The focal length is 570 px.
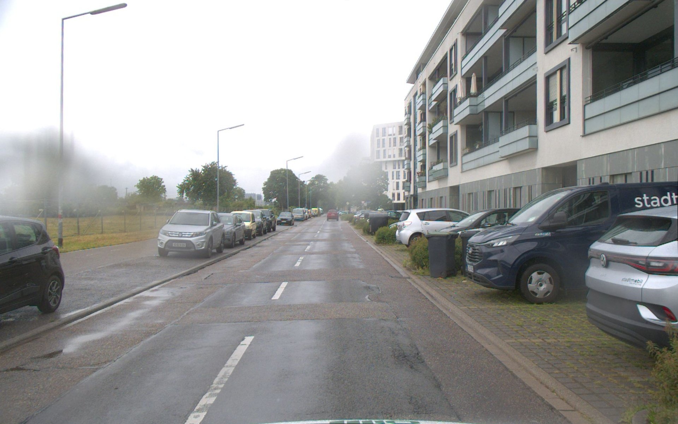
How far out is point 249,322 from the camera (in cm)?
828

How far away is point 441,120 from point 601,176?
2897 centimetres

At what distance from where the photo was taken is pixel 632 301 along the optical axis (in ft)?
17.6

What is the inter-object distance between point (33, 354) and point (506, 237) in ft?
23.6

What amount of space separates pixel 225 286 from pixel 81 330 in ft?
16.0

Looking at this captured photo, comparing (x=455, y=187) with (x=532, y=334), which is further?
(x=455, y=187)

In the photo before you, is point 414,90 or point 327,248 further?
point 414,90

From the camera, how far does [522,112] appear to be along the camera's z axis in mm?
38569

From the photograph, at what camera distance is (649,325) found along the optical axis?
5.04 m

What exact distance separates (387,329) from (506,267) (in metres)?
3.09

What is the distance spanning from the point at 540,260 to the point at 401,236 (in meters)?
12.6

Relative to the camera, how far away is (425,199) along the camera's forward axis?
62.2m

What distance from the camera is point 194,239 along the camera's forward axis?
1952 centimetres

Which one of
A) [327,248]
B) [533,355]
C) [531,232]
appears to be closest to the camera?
[533,355]

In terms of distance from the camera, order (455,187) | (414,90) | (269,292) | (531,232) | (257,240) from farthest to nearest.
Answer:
1. (414,90)
2. (455,187)
3. (257,240)
4. (269,292)
5. (531,232)

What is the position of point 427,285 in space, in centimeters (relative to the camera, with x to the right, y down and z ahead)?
(183, 161, 1254)

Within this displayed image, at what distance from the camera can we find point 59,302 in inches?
363

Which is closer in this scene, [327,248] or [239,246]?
[327,248]

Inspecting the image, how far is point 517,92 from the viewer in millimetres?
32092

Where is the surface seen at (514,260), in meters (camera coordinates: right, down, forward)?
(2.85, 0.84, 9.59)

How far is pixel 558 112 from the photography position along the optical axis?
25.3 m

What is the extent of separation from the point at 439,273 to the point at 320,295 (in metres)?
4.07

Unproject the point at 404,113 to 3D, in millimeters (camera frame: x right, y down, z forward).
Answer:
(8261, -12448, 78229)
